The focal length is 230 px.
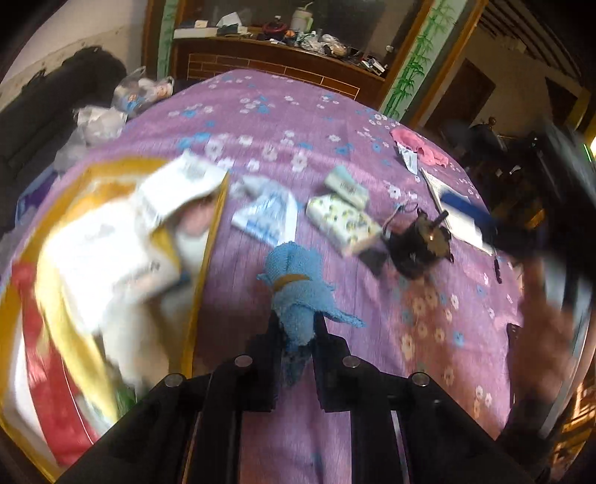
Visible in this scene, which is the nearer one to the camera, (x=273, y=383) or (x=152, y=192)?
(x=273, y=383)

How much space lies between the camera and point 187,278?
0.17 meters

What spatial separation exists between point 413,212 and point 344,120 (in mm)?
296

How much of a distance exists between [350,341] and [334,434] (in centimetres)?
8.4

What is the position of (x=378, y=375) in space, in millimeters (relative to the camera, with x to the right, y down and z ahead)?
(29, 41, 68)

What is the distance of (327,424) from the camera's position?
0.14 metres

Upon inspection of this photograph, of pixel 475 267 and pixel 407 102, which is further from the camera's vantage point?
pixel 407 102

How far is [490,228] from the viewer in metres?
0.14

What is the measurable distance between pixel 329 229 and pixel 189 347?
169 mm

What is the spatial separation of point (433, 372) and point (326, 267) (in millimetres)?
168

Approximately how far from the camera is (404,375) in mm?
182

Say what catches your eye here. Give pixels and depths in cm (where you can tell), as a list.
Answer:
- fluffy blue cloth toy (298, 294): 10.8 cm
- blue-and-white packet (266, 216): 21.2 cm
- purple flowered bedspread (260, 122): 35.6 cm
- yellow box (201, 268)

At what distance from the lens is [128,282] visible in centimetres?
10.8

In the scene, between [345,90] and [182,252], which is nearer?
[182,252]

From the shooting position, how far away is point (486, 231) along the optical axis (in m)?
0.15

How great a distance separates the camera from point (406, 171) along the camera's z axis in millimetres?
414

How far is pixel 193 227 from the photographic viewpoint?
18.9cm

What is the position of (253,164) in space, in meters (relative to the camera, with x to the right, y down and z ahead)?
(-0.054, -0.121, 0.280)
